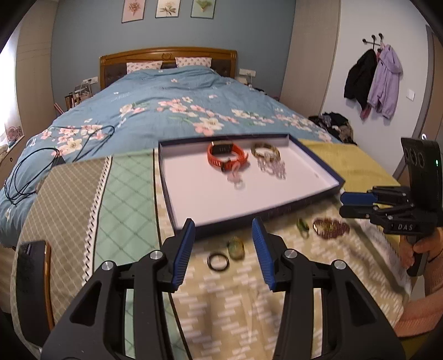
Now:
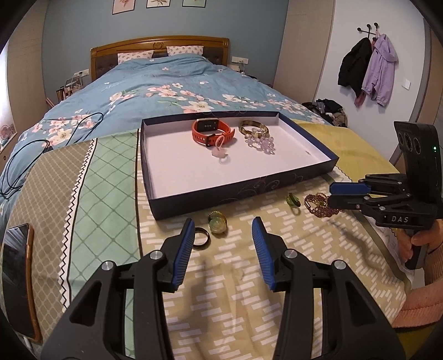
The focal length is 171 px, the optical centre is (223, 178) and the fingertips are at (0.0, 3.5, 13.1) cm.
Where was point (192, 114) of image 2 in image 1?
[207, 137]
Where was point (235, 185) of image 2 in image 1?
[252, 214]
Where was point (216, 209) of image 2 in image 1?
[233, 235]
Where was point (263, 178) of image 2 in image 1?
[277, 207]
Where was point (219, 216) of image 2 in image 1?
[237, 241]
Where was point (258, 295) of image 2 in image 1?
[270, 311]
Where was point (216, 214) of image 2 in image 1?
[234, 239]
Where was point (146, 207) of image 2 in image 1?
[168, 232]
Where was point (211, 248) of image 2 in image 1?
[230, 271]
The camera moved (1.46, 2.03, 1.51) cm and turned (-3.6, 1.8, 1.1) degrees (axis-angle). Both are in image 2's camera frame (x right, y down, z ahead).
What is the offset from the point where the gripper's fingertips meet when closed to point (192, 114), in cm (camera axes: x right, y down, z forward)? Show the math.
Match in image 1: (207, 137)
Lens distortion: too large to triangulate
Estimated depth ≈ 29.4 cm
Right of the camera ≈ -5.5 cm
Down from the camera ≈ -11.7 cm
Offset = (right, down, depth) - fingertips = (-5.5, -11.7, 29.4) - (0.0, 3.5, 13.1) = (-5.5, -15.2, 16.3) cm
Would the fingertips close on that exact spot? no
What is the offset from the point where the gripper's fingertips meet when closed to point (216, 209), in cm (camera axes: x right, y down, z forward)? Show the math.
Match in image 1: (233, 235)
Lens distortion: too large to triangulate
Estimated depth ≈ 18.2 cm
Right of the camera = (x - centre x) · depth / focal length = (216 - 223) · 18.2 / 171 = -0.7 cm
Down from the camera = (y - centre y) · depth / focal length = (209 - 178) · 18.2 / 171 = 3.3 cm
Offset = (right, down, depth) - fingertips = (-0.7, 3.3, 18.2) - (0.0, 3.5, 13.1) = (-0.7, -0.2, 5.1) cm
Would the fingertips close on that exact spot? no
